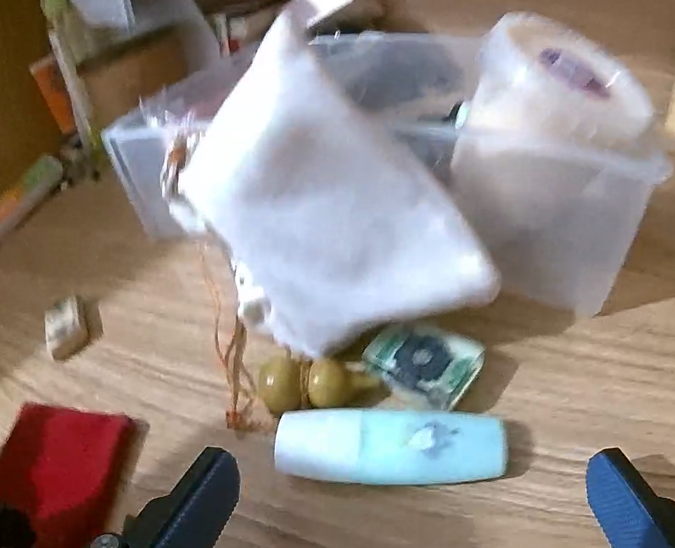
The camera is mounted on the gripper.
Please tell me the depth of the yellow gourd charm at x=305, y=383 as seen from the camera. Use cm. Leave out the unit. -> 14.2
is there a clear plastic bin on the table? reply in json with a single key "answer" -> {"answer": "yes"}
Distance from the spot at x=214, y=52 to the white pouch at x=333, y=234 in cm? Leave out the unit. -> 30.2
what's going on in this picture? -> a white drawstring pouch is in front of a clear plastic bin on a wooden table, with a few small items scattered nearby and dark gripper tips at the bottom edge.
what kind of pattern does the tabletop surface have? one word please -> woodgrain
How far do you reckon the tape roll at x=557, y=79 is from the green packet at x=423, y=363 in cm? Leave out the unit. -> 10.6
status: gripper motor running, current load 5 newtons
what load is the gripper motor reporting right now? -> the gripper motor is reporting a load of 5 newtons.
